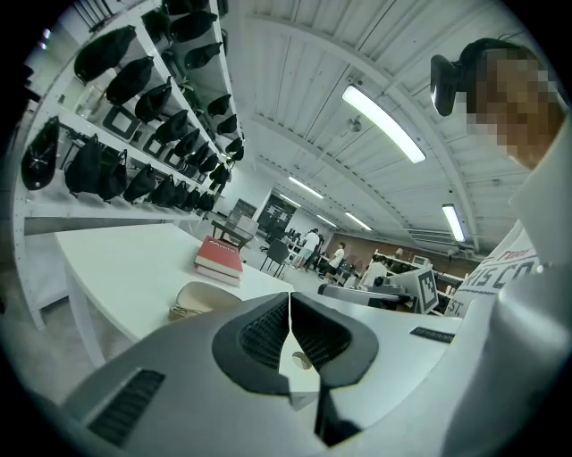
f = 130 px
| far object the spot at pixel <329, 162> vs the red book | spot at pixel <329, 162> |
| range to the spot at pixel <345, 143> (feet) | 7 |
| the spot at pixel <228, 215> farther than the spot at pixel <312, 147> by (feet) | 6 |
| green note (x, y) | No green note visible. |
